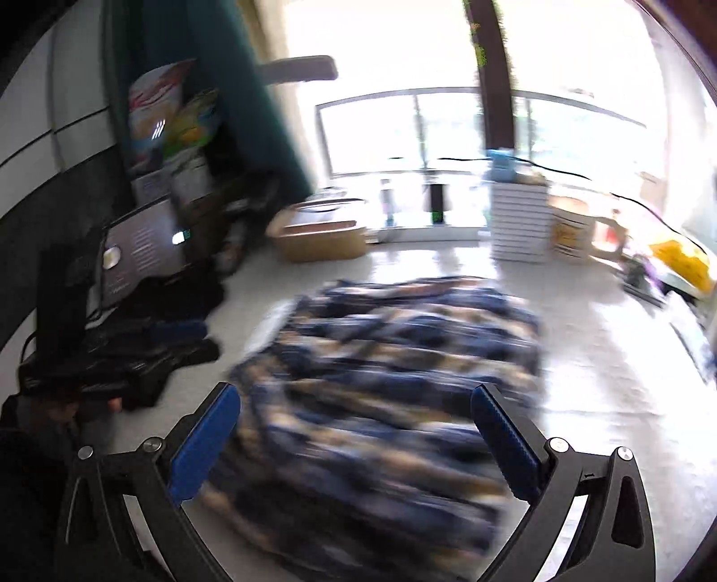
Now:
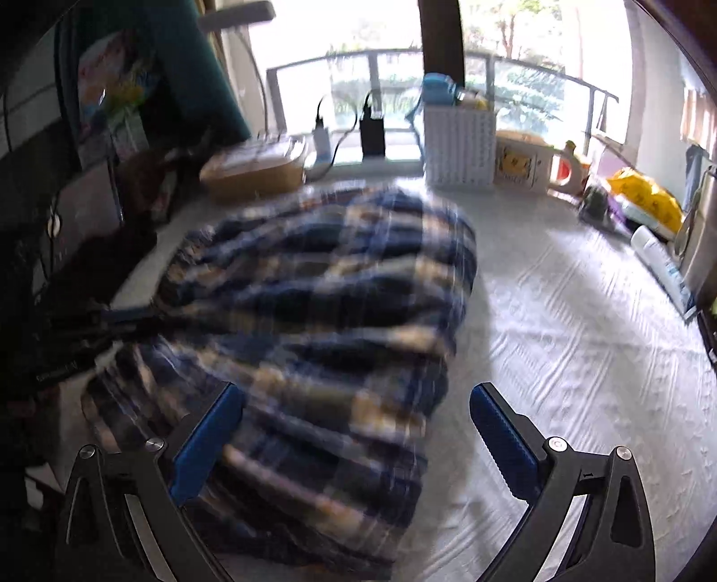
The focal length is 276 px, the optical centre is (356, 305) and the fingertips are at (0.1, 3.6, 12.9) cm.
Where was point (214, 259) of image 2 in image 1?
[327, 334]
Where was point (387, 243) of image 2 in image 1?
[488, 344]
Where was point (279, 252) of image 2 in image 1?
[398, 341]
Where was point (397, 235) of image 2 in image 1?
[494, 335]
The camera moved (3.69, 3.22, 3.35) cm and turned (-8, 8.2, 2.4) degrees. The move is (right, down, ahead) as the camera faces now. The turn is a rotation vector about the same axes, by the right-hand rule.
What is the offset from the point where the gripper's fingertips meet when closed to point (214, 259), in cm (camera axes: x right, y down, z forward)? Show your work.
Same point in image 1: (327, 334)
Lens distortion: too large to triangulate
Estimated depth ≈ 18.1 cm
Right of the camera ≈ -10.4 cm
Down from the camera ≈ -3.3 cm
From the fingertips = (right, down, depth) − fingertips = (-10.4, -3.3, 18.1) − (0.1, 3.6, 12.9) = (-10.5, -6.9, 5.2) cm
Between the fingers? no
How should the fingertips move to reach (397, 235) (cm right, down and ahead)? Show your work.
Same point in image 1: (494, 335)
Lens distortion: too large to triangulate
Estimated depth ≈ 14.4 cm
Right of the camera ≈ 2.2 cm
Down from the camera ≈ -3.8 cm
From the fingertips = (right, down, depth) − fingertips = (2.2, -3.8, 14.4) − (0.1, 3.6, 12.9) = (2.1, -7.4, 1.5) cm
Between the fingers? no
